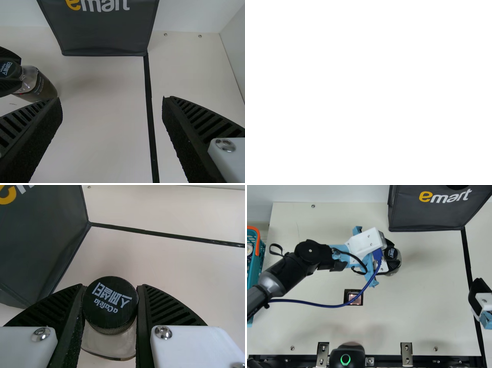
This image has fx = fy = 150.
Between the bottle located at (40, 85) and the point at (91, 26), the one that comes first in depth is the bottle located at (40, 85).
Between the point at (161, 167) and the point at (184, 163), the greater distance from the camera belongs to the point at (161, 167).
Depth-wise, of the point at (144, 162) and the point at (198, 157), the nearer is the point at (198, 157).
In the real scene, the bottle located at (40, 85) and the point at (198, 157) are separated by 35.0 centimetres, point to point.
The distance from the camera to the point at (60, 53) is 53.0 centimetres.
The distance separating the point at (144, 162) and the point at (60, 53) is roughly 44.7 centimetres.
